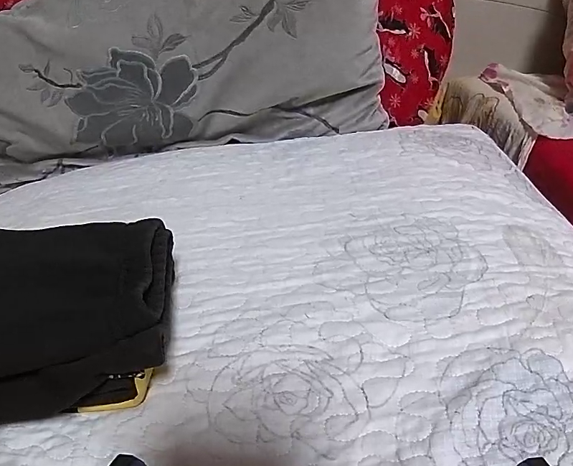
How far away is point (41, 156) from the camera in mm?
525

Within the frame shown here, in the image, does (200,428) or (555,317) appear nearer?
(200,428)

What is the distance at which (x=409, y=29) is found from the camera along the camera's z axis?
0.534 m

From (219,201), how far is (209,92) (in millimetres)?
163

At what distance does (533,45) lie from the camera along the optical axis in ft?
2.645

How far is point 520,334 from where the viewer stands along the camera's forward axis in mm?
235

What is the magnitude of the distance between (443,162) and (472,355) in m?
0.245

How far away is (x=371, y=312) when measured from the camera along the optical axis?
0.854 ft

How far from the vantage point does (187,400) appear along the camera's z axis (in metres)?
0.221

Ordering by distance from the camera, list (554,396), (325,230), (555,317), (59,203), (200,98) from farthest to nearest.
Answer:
(200,98) → (59,203) → (325,230) → (555,317) → (554,396)

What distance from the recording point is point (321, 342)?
24.5cm

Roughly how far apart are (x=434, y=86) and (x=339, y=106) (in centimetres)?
17.4

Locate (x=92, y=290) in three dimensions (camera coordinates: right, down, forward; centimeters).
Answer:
(-11.5, 2.9, 24.1)

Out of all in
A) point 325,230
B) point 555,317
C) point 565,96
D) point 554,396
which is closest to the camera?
point 554,396

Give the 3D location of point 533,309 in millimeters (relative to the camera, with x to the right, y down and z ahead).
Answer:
(161, 44, 252)

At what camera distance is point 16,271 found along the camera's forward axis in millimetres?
258

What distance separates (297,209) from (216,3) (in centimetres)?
25.4

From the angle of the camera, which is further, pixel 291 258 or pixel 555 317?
pixel 291 258

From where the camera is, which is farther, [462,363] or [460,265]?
[460,265]

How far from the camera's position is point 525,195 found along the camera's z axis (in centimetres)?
38.0

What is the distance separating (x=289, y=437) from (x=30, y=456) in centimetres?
15.1

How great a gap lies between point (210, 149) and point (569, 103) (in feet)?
1.889

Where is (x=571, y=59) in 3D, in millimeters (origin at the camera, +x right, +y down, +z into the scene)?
(464, -328, 600)
